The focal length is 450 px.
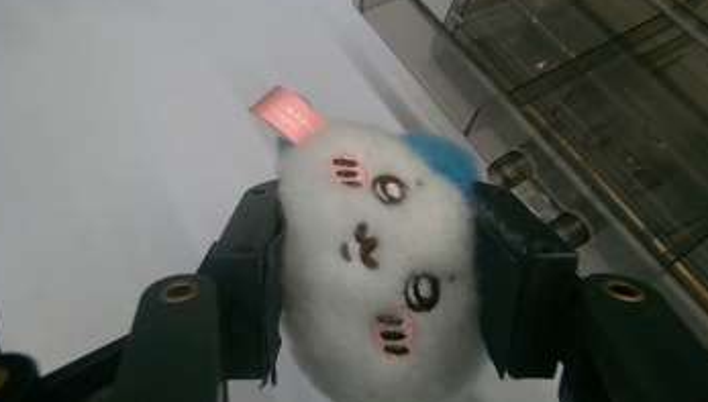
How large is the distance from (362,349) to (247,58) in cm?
21.8

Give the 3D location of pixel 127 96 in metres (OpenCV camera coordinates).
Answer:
(-0.121, -0.055, 0.229)

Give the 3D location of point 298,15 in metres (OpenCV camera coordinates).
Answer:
(-0.035, -0.118, 0.276)

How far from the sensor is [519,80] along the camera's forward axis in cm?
22.2

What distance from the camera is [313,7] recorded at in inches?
11.08

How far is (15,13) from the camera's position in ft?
0.797

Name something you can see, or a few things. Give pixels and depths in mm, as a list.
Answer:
- white plush toy (376, 268): 74 mm

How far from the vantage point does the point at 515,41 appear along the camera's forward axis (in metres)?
0.215

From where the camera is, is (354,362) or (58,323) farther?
(58,323)

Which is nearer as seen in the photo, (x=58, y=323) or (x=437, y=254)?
(x=437, y=254)

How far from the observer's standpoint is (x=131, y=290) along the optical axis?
187 mm

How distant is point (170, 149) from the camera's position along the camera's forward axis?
21.9 centimetres

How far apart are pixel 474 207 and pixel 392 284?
0.022 metres

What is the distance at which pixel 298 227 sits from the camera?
7.9 cm

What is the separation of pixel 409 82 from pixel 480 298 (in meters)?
0.205

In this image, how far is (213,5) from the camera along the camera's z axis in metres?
0.269

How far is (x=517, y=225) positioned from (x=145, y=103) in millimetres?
215

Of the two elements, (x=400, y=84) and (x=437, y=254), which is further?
(x=400, y=84)
